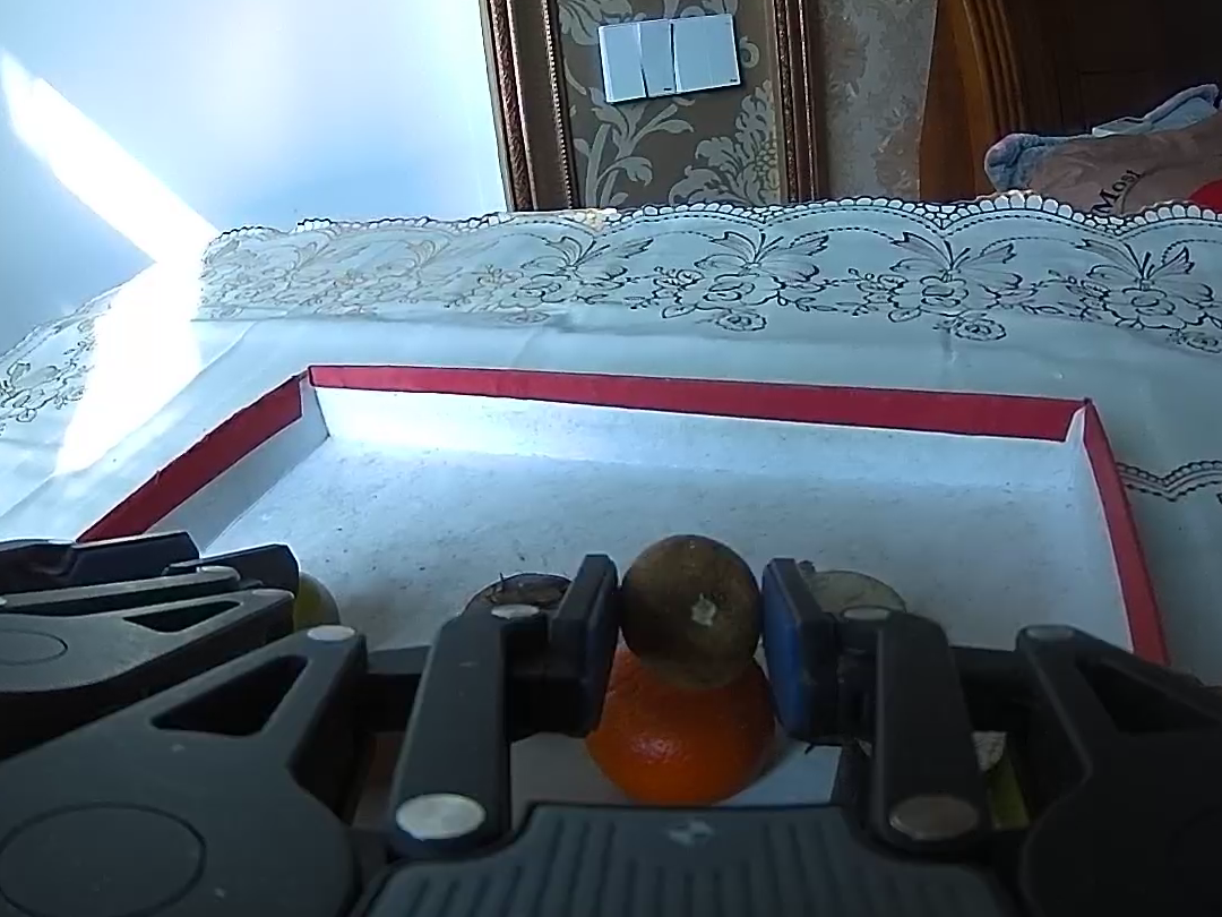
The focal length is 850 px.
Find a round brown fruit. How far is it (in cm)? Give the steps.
Location: (690, 590)
Edges: (690, 534), (690, 687)
Size in the image = 687 - 534 = 153 px
Physical size ~ 2.6 cm
Depth = focal length * physical size / size in the image = 850 * 2.6 / 153 = 14.4 cm
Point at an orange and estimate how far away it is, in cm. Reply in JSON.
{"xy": [665, 743], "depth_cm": 16.5}
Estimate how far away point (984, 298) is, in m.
0.440
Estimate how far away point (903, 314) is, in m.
0.426
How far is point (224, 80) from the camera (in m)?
0.777
